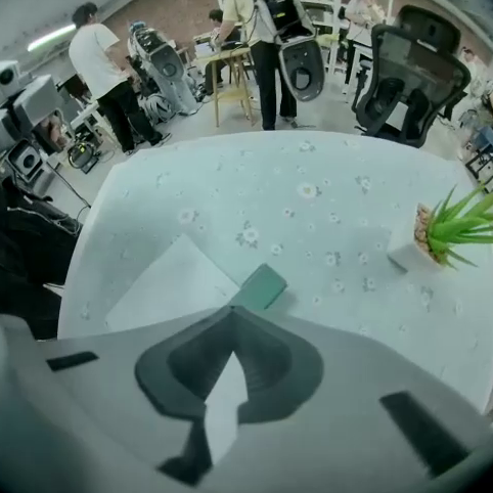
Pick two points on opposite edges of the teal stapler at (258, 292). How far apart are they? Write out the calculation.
Real span ≈ 2.5 cm
Edges: (245, 281), (271, 303)
Span in the image = sqrt((271 - 245)^2 + (303 - 281)^2) = 34 px
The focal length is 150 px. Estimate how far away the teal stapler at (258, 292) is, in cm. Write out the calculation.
Depth = focal length * real span / span in the image = 150 * 2.5 / 34 = 11.0 cm
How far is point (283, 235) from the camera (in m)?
0.150
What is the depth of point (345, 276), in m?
0.123
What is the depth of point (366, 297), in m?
0.111
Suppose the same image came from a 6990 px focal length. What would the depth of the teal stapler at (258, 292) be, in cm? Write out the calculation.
Depth = focal length * real span / span in the image = 6990 * 2.5 / 34 = 514.0 cm
